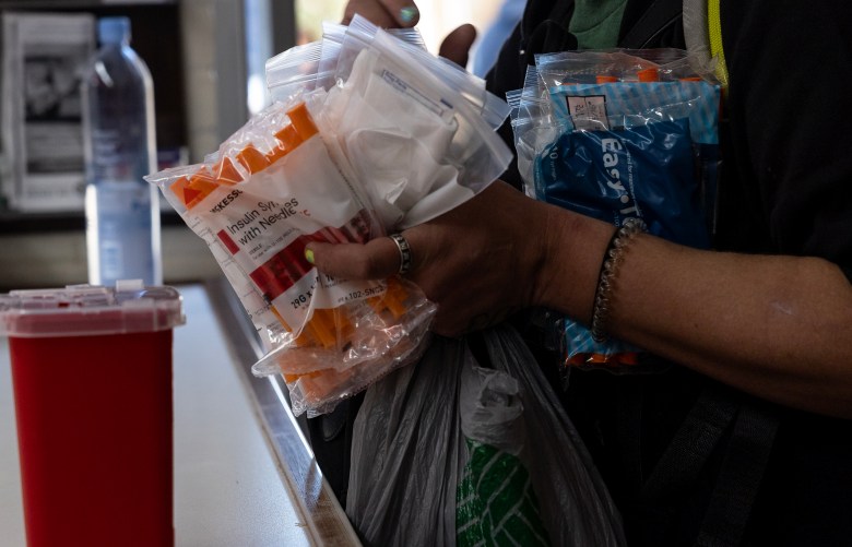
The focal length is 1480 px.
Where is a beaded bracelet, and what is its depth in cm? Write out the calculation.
Pixel: (610, 274)
Endpoints: (592, 336), (629, 218)
Apparent size = √((629 - 592)² + (336 - 218)²) = 124 px
True size ≈ 6.5 cm
Distance from the camera = focal length · true size / apparent size = 1480 · 6.5 / 124 = 77.6 cm
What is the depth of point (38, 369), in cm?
63.2
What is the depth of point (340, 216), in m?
0.730
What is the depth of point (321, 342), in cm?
75.1
